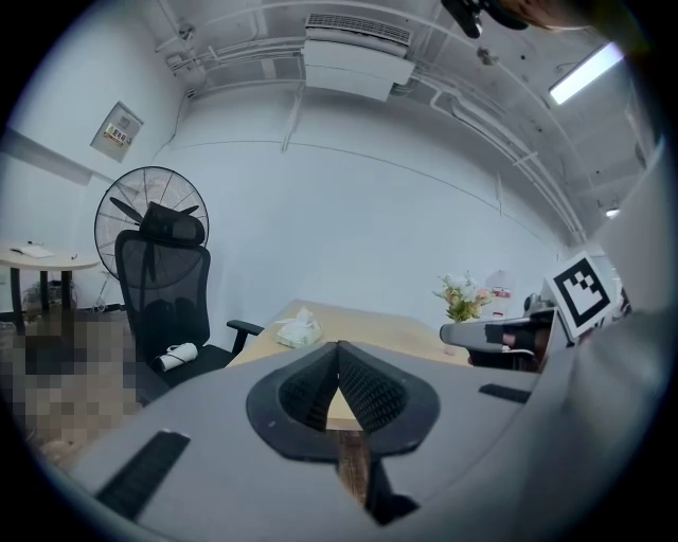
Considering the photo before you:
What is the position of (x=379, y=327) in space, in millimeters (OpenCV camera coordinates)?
(232, 331, 842)

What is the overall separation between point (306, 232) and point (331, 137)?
3.212ft

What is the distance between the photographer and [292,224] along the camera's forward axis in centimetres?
121.7

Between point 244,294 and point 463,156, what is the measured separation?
9.110 ft

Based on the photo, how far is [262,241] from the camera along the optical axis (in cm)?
119.7

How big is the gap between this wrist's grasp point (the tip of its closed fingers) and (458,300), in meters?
0.607

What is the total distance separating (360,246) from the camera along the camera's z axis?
125.2 centimetres

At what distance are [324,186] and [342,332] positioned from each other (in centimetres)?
112.7

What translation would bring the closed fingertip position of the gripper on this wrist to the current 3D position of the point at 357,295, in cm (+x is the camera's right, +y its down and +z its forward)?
(14.6, 16.5, 113.3)

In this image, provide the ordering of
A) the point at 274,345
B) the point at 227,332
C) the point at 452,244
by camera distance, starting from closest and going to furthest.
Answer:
the point at 274,345
the point at 227,332
the point at 452,244

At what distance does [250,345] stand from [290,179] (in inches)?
50.65

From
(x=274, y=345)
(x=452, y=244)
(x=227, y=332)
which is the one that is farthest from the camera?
(x=452, y=244)

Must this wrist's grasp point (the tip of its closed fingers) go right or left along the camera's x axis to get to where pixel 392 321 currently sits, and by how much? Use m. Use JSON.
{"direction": "right", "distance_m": 0.367}

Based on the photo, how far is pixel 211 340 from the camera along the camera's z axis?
1146mm

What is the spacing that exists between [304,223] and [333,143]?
0.839 metres

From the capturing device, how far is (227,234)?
1.177 metres

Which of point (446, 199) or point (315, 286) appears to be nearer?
point (315, 286)

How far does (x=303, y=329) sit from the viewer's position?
471mm

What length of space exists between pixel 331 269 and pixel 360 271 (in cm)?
23.4

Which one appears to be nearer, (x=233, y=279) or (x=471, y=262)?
(x=233, y=279)

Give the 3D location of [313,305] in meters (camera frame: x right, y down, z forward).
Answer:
(-0.177, 0.264, 1.110)

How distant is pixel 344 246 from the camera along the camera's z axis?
1.243m

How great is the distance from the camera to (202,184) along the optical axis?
1.159 meters

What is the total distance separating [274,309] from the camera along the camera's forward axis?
3.917ft

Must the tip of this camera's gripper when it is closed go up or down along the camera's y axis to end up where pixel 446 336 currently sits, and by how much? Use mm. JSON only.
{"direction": "down", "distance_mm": 23}

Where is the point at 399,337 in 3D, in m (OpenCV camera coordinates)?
(0.308, 0.343, 0.729)

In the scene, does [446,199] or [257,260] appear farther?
[446,199]
